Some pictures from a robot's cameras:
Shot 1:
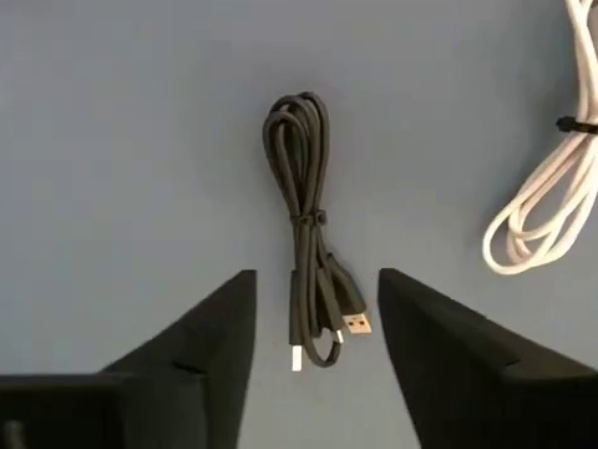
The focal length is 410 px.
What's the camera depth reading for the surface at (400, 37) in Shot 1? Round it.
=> 16 cm
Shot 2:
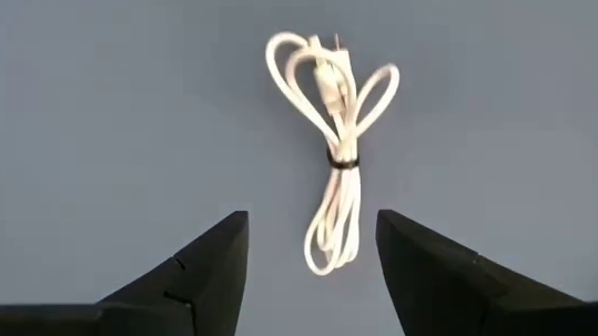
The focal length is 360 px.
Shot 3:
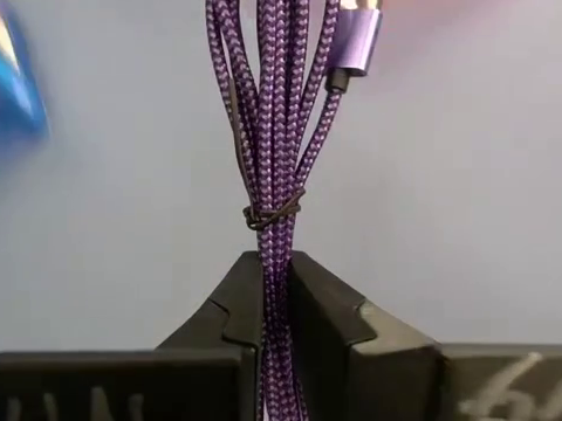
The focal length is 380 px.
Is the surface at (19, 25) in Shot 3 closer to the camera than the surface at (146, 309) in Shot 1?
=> no
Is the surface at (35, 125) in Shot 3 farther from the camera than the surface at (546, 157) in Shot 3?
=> yes
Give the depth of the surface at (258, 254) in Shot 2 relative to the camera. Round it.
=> 20 cm
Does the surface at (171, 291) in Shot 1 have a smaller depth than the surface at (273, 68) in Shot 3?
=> no
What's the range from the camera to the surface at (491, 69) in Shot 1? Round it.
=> 16 cm
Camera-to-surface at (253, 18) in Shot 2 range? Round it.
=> 16 cm
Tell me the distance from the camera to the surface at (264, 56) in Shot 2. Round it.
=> 16 cm
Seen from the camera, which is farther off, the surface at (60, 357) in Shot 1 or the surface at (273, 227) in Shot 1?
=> the surface at (60, 357) in Shot 1
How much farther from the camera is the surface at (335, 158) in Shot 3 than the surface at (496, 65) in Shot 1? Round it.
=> 11 cm
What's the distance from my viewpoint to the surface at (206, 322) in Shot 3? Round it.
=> 7 cm
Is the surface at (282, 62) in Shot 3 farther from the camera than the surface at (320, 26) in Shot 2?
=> no
